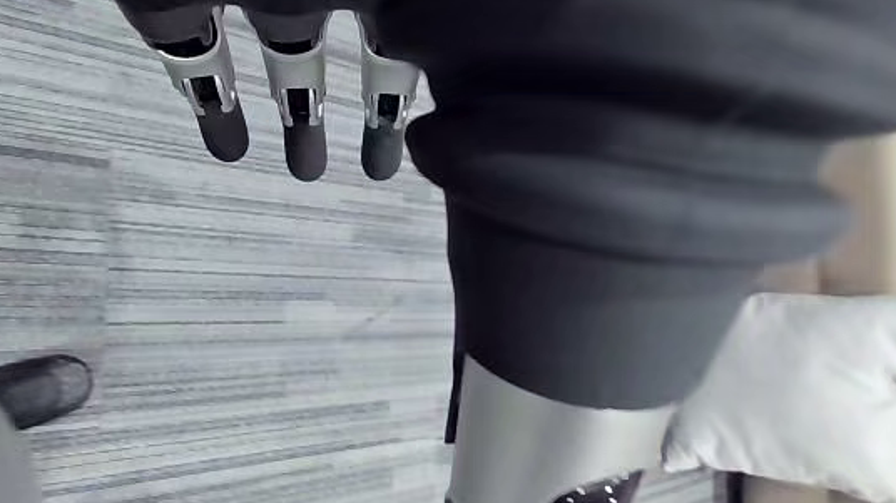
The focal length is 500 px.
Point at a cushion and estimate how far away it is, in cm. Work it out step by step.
Pixel: (799, 401)
Endpoints: (790, 482), (798, 296)
Size in the image = sqrt((798 - 790)**2 + (482 - 296)**2) = 186 px
True size ~ 38.3 cm
Distance from the camera = focal length * true size / size in the image = 500 * 38.3 / 186 = 103.0 cm
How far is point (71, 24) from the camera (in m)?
0.552
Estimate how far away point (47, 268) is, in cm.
52.8
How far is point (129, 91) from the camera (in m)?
0.571
